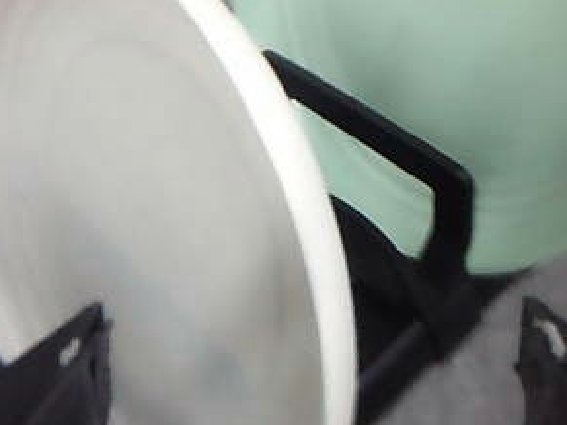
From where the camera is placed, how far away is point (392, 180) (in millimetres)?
363

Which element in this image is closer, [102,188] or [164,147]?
[164,147]

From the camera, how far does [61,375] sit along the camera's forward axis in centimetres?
10.5

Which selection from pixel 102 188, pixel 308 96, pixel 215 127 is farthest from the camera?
pixel 308 96

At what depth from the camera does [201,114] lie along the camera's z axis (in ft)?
0.805

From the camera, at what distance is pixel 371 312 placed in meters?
0.342

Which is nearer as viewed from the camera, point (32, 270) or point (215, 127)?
point (215, 127)

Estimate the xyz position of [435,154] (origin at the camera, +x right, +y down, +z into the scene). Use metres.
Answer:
(0.053, -0.020, 0.305)

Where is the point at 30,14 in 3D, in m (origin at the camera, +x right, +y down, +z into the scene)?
(-0.081, -0.063, 0.281)

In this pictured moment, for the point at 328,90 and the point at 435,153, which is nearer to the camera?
the point at 435,153

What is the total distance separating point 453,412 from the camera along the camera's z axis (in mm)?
333

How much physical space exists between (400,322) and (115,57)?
5.75 inches

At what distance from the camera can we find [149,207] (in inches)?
10.99

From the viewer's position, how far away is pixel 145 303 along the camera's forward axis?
29.5cm

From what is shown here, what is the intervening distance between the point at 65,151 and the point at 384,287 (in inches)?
5.08

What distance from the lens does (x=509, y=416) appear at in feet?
1.075

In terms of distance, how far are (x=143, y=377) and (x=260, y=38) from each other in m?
0.165

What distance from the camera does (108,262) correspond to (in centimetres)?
30.4

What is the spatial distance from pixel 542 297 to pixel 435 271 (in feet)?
0.175

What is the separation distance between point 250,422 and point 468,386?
0.357 ft

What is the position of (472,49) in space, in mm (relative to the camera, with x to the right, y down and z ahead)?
(74, -63, 340)

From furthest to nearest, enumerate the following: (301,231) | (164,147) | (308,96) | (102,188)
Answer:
1. (308,96)
2. (102,188)
3. (164,147)
4. (301,231)

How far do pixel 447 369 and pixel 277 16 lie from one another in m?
0.169
